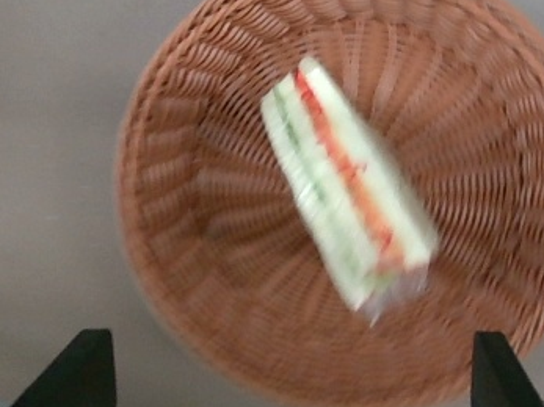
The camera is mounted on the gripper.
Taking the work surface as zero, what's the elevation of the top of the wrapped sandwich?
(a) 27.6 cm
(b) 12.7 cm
b
